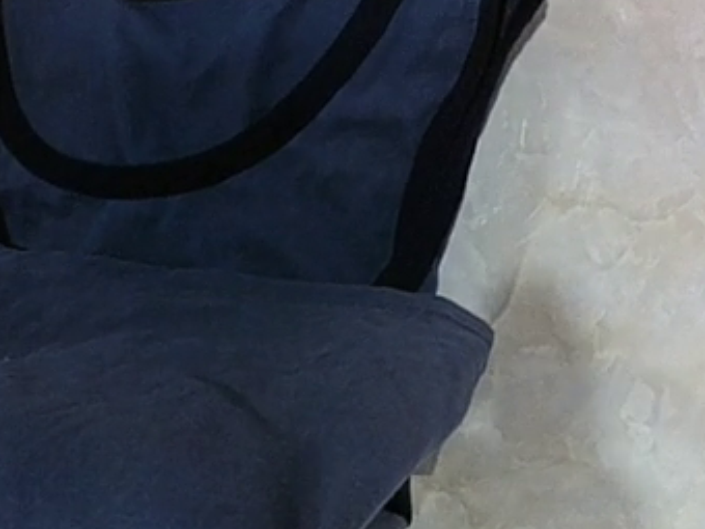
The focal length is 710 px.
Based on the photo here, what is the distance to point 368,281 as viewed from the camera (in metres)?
0.294

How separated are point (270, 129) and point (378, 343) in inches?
4.54

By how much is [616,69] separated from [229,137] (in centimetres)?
16.8

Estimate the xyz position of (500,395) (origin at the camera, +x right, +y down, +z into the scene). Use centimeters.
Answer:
(6.3, 5.5, 29.1)

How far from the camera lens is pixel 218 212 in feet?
0.999

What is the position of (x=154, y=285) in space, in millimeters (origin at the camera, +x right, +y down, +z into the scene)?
(-80, 8, 279)

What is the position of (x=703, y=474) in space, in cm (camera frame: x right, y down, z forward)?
(15.6, 9.0, 27.7)

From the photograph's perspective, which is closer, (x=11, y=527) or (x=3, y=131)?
(x=11, y=527)

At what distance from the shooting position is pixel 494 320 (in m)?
0.290

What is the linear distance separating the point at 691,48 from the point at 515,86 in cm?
7.9

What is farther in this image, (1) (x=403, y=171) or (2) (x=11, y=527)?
(1) (x=403, y=171)

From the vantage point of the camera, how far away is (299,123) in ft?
0.971

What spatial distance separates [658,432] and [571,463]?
40mm

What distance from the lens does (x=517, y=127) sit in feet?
0.927

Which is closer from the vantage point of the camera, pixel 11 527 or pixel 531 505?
pixel 11 527

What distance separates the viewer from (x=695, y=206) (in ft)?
0.890

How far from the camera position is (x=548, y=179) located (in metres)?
0.282

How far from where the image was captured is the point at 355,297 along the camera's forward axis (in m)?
0.273

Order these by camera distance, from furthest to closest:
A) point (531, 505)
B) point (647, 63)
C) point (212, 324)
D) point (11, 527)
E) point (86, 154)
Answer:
point (86, 154), point (531, 505), point (647, 63), point (212, 324), point (11, 527)

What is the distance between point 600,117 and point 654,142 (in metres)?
0.025

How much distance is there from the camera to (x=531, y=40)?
0.913ft

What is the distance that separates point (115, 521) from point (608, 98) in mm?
247

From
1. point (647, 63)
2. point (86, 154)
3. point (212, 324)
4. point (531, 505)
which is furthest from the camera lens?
point (86, 154)
